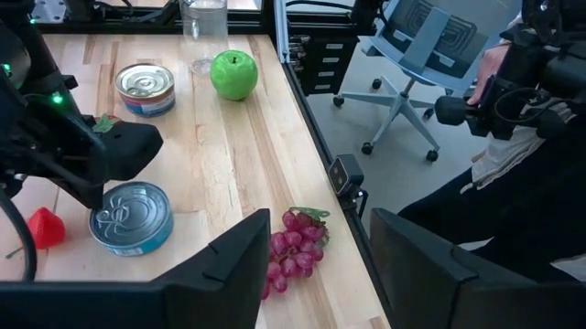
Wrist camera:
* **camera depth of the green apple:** 47.9cm
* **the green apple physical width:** 7.7cm
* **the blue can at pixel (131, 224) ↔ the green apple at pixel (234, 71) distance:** 27.8cm
